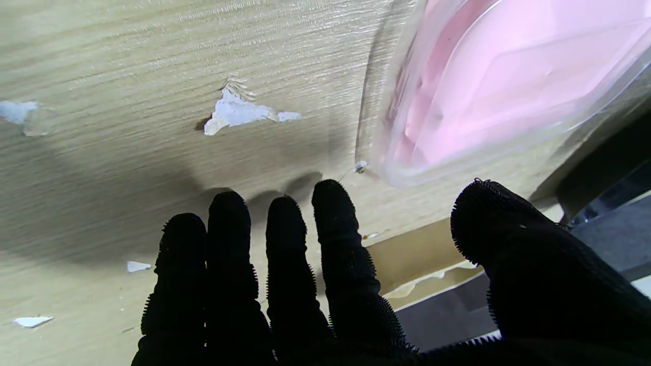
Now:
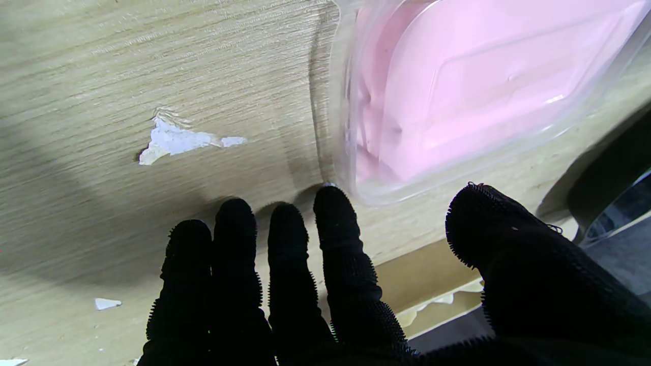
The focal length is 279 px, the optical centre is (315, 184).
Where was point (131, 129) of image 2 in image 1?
[199, 99]
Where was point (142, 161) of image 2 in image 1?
[207, 131]
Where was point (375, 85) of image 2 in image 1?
[428, 72]
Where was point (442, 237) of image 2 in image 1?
[445, 217]
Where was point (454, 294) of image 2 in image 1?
[448, 270]
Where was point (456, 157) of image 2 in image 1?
[477, 144]
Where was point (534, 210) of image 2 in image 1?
[529, 197]
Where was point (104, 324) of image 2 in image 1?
[131, 286]
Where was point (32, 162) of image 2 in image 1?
[97, 126]
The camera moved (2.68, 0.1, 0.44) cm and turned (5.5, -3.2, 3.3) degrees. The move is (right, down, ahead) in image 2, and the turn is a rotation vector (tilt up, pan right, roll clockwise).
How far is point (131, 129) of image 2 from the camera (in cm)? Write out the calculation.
In image 1: (199, 99)
Lens distortion: small
Without the rotation = (199, 99) rotated by (-5.5, 3.2, -3.3) degrees = (216, 135)
Parallax in x = 216 − 131 = 85 px
Pixels from centre = 216 − 315 = -99 px
Depth = (focal length × move right − pixels from centre × move ahead) ÷ parallax = (279 × 2.68 − (-99) × 0.44) ÷ 85 = (747.72 − (-43.56)) ÷ 85 = 791.28 ÷ 85 = 9.3 cm
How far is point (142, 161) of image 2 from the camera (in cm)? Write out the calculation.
In image 1: (207, 131)
Lens distortion: small
Without the rotation = (207, 131) rotated by (-5.5, 3.2, -3.3) degrees = (224, 165)
Parallax in x = 224 − 142 = 82 px
Pixels from centre = 224 − 315 = -91 px
Depth = (focal length × move right − pixels from centre × move ahead) ÷ parallax = (279 × 2.68 − (-91) × 0.44) ÷ 82 = (747.72 − (-40.04)) ÷ 82 = 787.76 ÷ 82 = 9.6 cm
